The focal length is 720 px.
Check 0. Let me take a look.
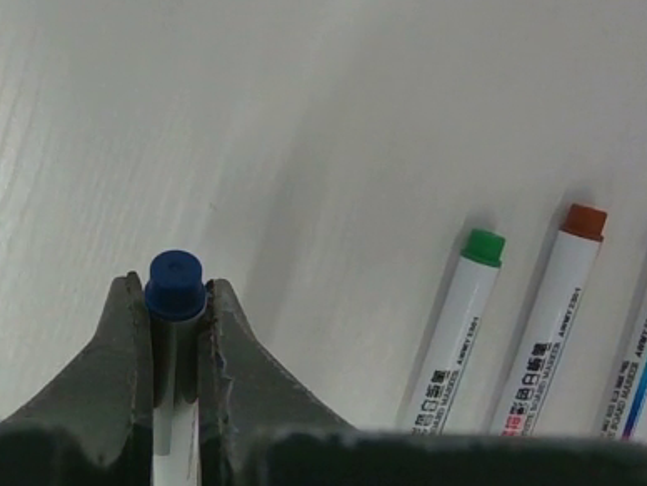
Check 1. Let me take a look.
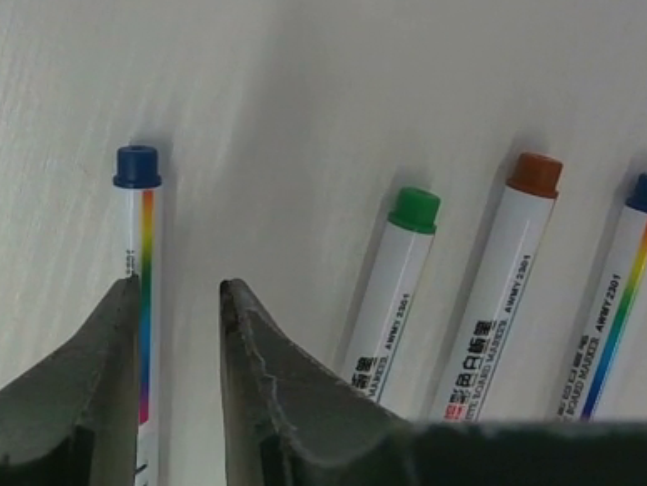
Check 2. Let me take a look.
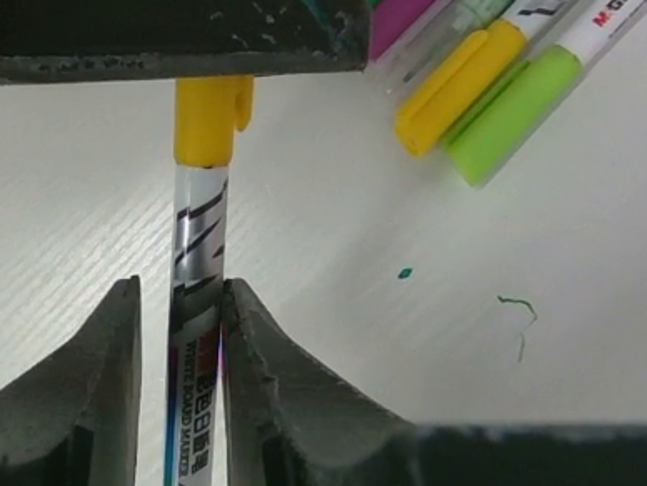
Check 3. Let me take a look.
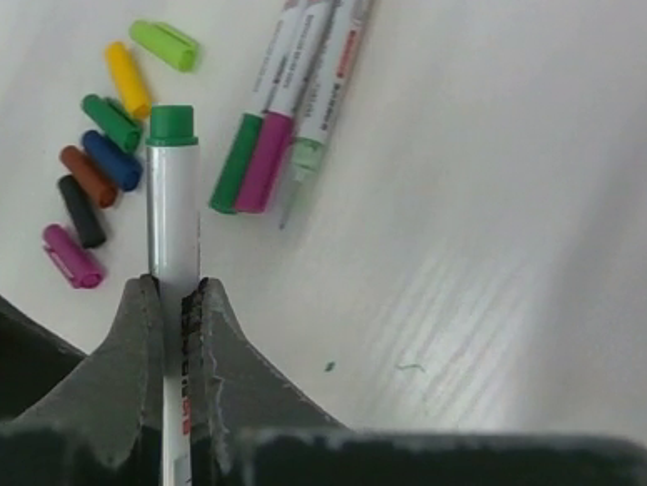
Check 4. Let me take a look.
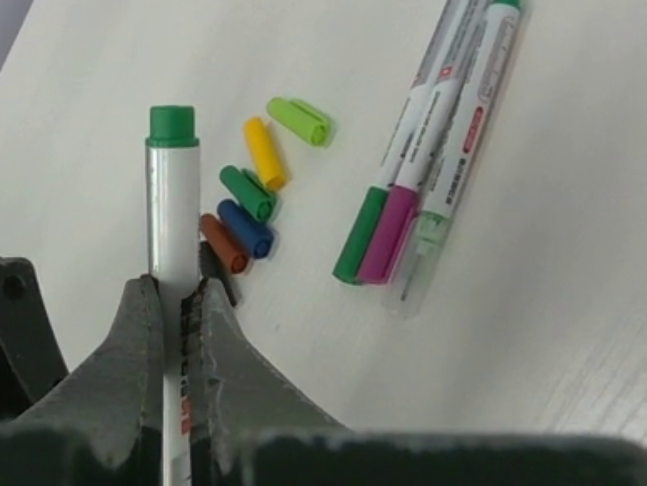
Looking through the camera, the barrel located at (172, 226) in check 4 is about 13.9 centimetres away.
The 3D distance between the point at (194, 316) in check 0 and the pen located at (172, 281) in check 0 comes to 0.9 centimetres.
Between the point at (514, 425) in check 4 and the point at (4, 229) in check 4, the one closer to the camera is the point at (514, 425) in check 4.
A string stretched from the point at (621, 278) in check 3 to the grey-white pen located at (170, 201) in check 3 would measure 14.7 centimetres.
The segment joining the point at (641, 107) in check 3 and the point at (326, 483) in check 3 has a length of 22.7 centimetres.
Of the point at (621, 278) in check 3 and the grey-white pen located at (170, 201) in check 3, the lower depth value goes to the grey-white pen located at (170, 201) in check 3.
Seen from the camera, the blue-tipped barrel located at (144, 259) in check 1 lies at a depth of 15.6 centimetres.
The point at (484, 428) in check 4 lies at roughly 26.0 centimetres from the camera.
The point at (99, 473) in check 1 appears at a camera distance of 7.1 centimetres.
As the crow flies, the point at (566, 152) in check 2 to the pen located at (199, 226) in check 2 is 11.8 centimetres.
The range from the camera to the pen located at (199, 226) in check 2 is 13.0 centimetres.
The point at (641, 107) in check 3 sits 23.4 centimetres from the camera.
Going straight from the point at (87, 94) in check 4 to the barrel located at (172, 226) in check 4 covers 42.2 centimetres.
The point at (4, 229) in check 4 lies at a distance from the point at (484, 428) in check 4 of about 43.1 centimetres.
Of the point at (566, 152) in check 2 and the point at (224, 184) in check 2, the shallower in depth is the point at (224, 184) in check 2.
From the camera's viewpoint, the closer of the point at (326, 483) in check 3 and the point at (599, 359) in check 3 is the point at (326, 483) in check 3.
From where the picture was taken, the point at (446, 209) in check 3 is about 25.6 centimetres away.
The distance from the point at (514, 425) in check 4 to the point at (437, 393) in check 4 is 2.9 centimetres.
